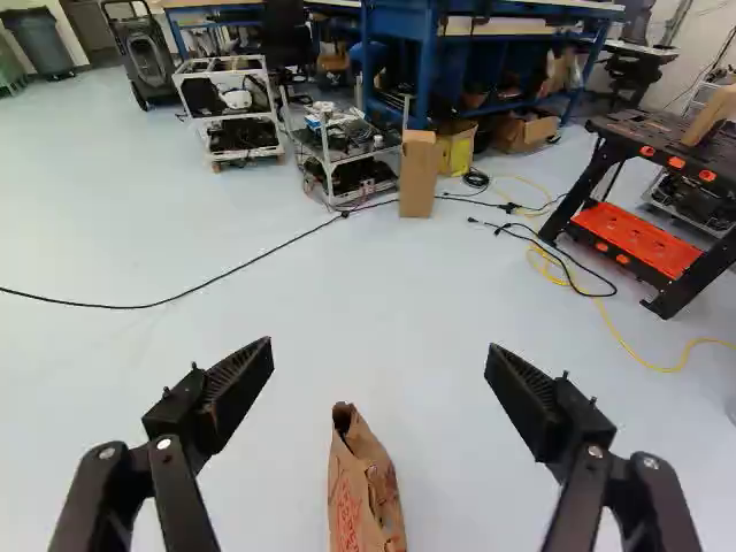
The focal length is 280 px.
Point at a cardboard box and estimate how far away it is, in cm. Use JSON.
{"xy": [418, 178], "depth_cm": 153.7}
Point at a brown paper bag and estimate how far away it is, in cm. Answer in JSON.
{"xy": [363, 506], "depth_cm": 53.7}
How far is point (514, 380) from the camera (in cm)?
14.4
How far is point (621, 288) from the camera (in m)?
1.340
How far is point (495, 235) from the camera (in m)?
1.596
